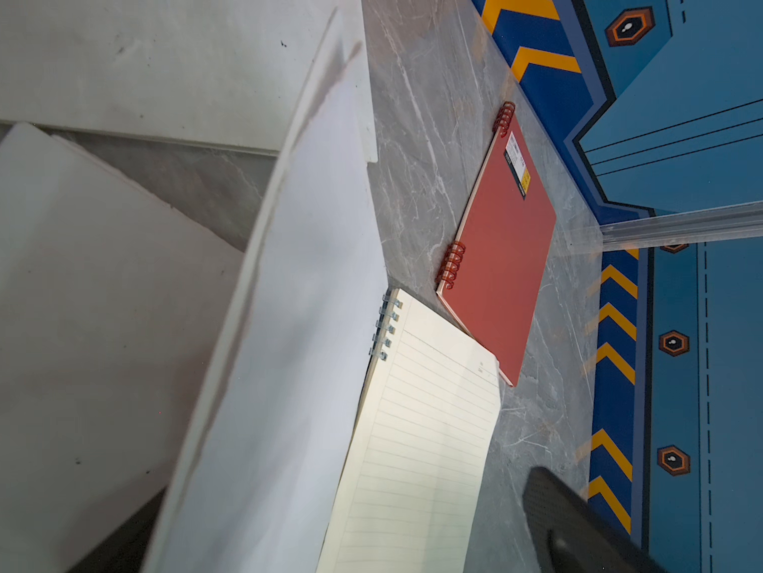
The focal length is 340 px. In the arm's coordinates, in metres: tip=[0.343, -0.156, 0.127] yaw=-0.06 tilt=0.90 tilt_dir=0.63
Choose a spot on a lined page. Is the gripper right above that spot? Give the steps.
Lined page: at (403, 510)
Spot straight below the gripper: (221, 409)
Offset right in the picture ~ 0.140 m
Offset up in the picture ~ -0.099 m
Picture right, in the arm's axes = (cos(yaw), sin(yaw)) = (cos(-0.06), sin(-0.06)) = (0.998, -0.060)
Picture up, in the arm's axes = (-sin(yaw), cos(yaw)) = (0.060, 0.998)
Move = offset right * picture right + offset up * picture up = 0.140 * (0.998, -0.060) + (-0.099) * (0.060, 0.998) = (0.134, -0.107) m
Target = tip + move = (0.343, -0.156) + (0.134, -0.107) = (0.477, -0.263) m
Distance to move = sqrt(0.134**2 + (-0.107)**2) = 0.171 m
Lined up (within 0.02 m)? 0.171 >= 0.02, so no
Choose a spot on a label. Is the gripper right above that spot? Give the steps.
Label: at (513, 153)
Spot straight below the gripper: (221, 409)
Offset right in the picture ~ 0.339 m
Offset up in the picture ~ 0.228 m
Picture right, in the arm's axes = (cos(yaw), sin(yaw)) = (cos(-0.06), sin(-0.06)) = (0.998, -0.060)
Picture up, in the arm's axes = (-sin(yaw), cos(yaw)) = (0.060, 0.998)
Move = offset right * picture right + offset up * picture up = 0.339 * (0.998, -0.060) + 0.228 * (0.060, 0.998) = (0.352, 0.207) m
Target = tip + move = (0.343, -0.156) + (0.352, 0.207) = (0.695, 0.051) m
Distance to move = sqrt(0.352**2 + 0.207**2) = 0.408 m
Lined up (within 0.02 m)? 0.408 >= 0.02, so no
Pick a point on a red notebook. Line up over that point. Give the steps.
Red notebook: at (493, 264)
Spot straight below the gripper: (221, 409)
Offset right in the picture ~ 0.289 m
Offset up in the picture ~ 0.096 m
Picture right, in the arm's axes = (cos(yaw), sin(yaw)) = (cos(-0.06), sin(-0.06)) = (0.998, -0.060)
Picture up, in the arm's axes = (-sin(yaw), cos(yaw)) = (0.060, 0.998)
Move = offset right * picture right + offset up * picture up = 0.289 * (0.998, -0.060) + 0.096 * (0.060, 0.998) = (0.294, 0.078) m
Target = tip + move = (0.343, -0.156) + (0.294, 0.078) = (0.637, -0.078) m
Distance to move = sqrt(0.294**2 + 0.078**2) = 0.304 m
Lined up already (within 0.02 m)? 0.304 >= 0.02, so no
